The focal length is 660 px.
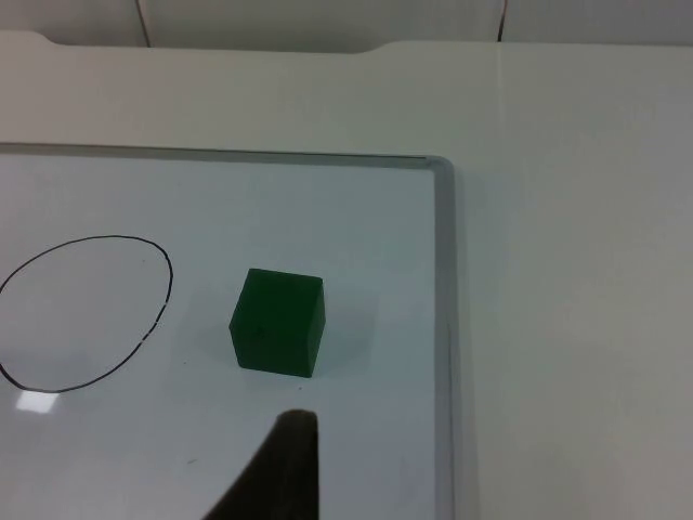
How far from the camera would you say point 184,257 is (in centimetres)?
50.7

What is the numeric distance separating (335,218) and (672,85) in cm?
37.0

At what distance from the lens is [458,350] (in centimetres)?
44.2

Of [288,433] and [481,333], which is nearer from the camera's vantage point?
[288,433]

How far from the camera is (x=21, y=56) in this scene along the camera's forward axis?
71.9 cm

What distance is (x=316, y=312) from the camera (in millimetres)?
413

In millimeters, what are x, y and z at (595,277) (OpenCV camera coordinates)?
(181, -1, 483)

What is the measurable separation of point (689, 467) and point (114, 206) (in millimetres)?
454

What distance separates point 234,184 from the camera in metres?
0.562

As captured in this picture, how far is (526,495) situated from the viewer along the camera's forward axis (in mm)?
376

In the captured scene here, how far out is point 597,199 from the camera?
21.18 inches

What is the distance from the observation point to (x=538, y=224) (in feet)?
1.709

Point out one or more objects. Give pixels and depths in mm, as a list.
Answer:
- green cube [278, 321]: 399 mm
- circle [169, 284]: 489 mm

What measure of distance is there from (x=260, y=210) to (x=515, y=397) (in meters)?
0.251

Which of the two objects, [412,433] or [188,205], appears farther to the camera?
[188,205]

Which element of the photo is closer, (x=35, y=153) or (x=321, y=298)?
(x=321, y=298)

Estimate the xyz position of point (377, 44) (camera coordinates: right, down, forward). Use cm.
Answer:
(3.6, -26.1, 74.0)

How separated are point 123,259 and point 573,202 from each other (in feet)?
1.176
